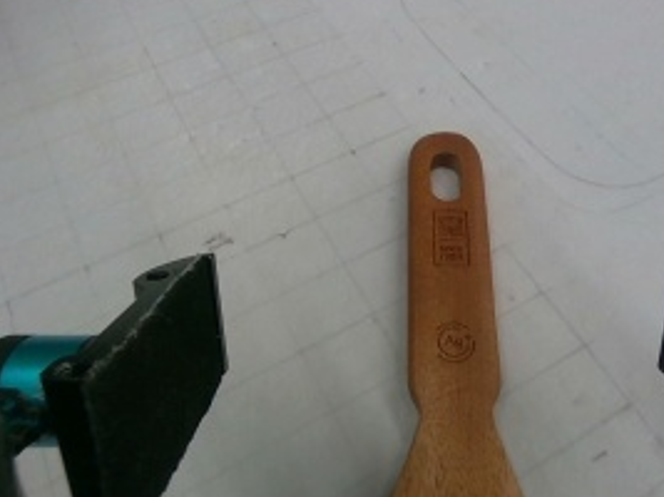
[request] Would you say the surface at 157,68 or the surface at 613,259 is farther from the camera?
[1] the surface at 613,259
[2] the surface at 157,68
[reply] 2
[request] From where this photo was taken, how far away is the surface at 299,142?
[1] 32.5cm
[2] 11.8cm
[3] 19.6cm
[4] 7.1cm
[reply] 3
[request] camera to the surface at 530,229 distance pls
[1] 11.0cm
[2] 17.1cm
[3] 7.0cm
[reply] 2
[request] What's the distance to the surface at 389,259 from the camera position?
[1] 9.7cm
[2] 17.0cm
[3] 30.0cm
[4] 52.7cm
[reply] 2
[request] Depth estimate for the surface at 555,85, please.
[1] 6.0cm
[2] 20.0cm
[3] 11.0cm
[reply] 2
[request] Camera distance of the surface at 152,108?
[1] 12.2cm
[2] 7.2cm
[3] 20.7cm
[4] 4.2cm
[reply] 3
